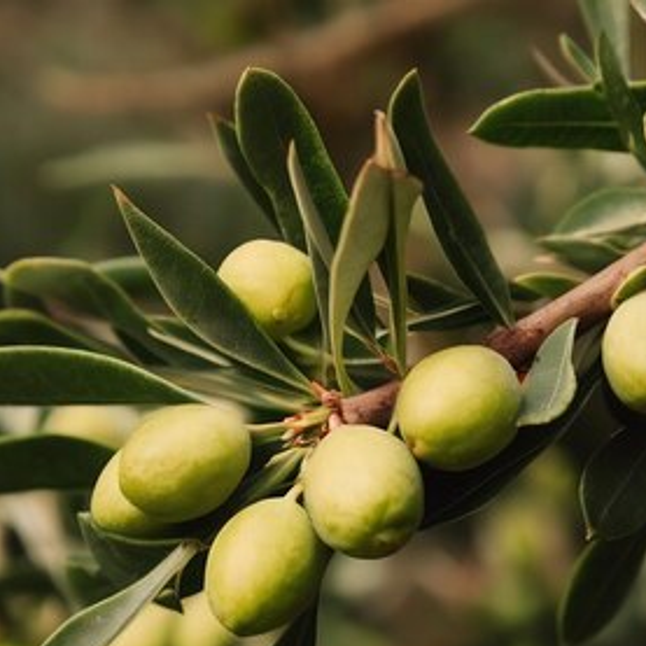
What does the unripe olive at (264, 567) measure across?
16 millimetres
